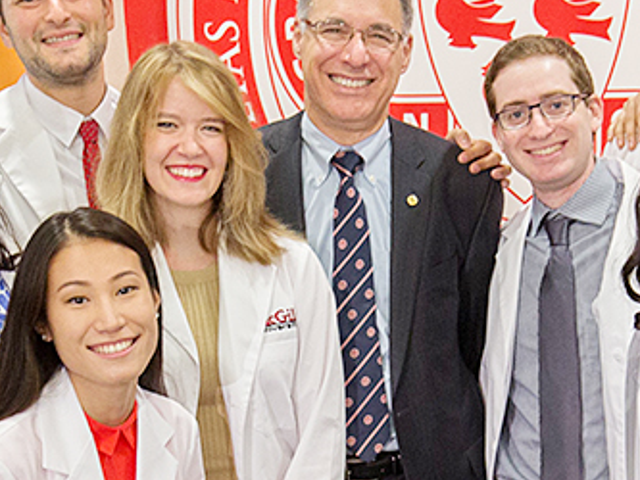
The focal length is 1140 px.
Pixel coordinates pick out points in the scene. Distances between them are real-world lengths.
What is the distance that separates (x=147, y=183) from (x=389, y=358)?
77 cm

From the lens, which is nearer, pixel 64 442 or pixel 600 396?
pixel 64 442

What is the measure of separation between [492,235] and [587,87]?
515 mm

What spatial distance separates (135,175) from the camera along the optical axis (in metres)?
2.78

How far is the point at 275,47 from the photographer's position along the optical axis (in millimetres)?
5015

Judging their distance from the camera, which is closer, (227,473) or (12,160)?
(227,473)

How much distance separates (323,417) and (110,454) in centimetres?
53

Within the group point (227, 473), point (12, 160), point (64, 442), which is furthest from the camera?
point (12, 160)

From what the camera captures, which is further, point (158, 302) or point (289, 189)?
point (289, 189)

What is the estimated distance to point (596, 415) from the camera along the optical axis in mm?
2905

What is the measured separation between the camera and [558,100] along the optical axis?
9.64ft

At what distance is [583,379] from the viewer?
115 inches

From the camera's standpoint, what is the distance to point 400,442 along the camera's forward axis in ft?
9.84

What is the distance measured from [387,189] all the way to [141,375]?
2.99 ft

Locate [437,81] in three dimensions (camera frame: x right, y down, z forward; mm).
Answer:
(508, -685, 4934)

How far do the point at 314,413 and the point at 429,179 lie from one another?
0.76 m

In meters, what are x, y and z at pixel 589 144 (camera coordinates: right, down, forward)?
(0.72, -0.26, 3.00)

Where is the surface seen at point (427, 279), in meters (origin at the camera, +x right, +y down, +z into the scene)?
(0.29, 0.11, 3.07)

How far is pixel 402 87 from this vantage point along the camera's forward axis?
4.98m

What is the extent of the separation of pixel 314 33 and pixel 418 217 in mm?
598

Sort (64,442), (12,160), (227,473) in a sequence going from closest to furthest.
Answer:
(64,442)
(227,473)
(12,160)

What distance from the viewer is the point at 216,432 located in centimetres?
281

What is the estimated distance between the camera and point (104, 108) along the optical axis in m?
3.73
